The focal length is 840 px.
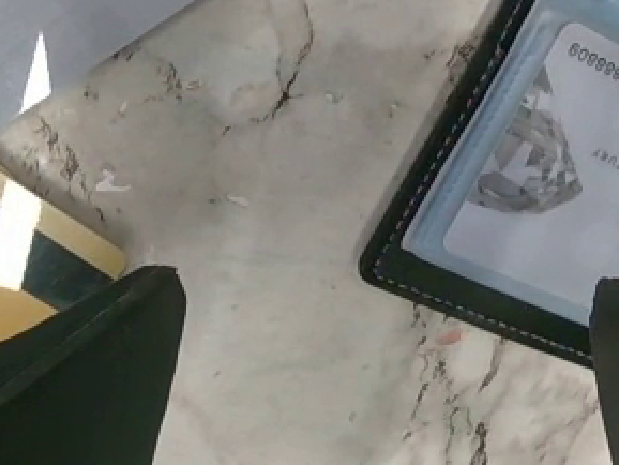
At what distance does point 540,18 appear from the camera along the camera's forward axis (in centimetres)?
15.9

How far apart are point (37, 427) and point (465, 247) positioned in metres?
0.11

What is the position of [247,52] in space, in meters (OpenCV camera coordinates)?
(-0.012, -0.035, 0.167)

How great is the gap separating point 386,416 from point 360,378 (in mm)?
14

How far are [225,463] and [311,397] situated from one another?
0.03 metres

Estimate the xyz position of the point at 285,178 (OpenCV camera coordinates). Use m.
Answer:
(-0.005, -0.011, 0.178)

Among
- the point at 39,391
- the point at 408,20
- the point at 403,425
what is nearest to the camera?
the point at 39,391

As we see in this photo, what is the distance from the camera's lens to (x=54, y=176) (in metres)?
0.17

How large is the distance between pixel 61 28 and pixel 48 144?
0.03 meters

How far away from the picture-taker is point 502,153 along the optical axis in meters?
0.17

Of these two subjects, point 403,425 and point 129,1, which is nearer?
point 129,1

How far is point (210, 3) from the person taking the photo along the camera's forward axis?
0.16 meters

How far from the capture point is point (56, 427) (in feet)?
0.34

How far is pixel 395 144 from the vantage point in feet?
0.58

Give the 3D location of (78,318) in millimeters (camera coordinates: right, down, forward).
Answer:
(-32, 12, 123)

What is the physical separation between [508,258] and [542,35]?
2.07 inches

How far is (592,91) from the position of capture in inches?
6.50

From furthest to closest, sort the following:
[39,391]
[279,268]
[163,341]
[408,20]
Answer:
[279,268] > [408,20] > [163,341] > [39,391]

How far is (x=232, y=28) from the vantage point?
0.539 ft

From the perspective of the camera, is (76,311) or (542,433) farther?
(542,433)

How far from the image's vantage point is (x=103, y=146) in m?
0.17
